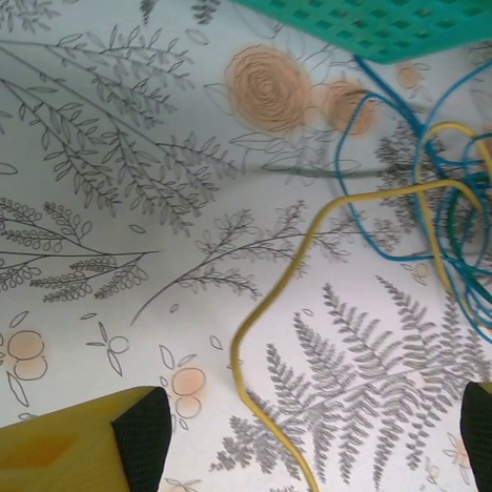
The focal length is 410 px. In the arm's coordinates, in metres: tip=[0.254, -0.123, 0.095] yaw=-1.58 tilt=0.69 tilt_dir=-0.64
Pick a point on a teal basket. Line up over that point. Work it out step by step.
Teal basket: at (381, 31)
Going straight down, the gripper lands at: (226, 353)
Gap right in the picture ≈ 0.055 m
Gap up in the picture ≈ 0.133 m
Picture right, in the arm's axes = (cos(yaw), sin(yaw)) = (cos(-1.58), sin(-1.58)) = (-0.009, -1.000)
Picture up, in the arm's axes = (-sin(yaw), cos(yaw)) = (1.000, -0.009)
Move = gap right × picture right + gap up × picture up = 0.055 × (-0.009, -1.000) + 0.133 × (1.000, -0.009) = (0.133, -0.056) m
New position = tip + move = (0.254, -0.123) + (0.133, -0.056) = (0.387, -0.179) m
Length of the move = √(0.133² + (-0.056)²) = 0.144 m
Lined up already (within 0.02 m)? 0.144 ≥ 0.02, so no
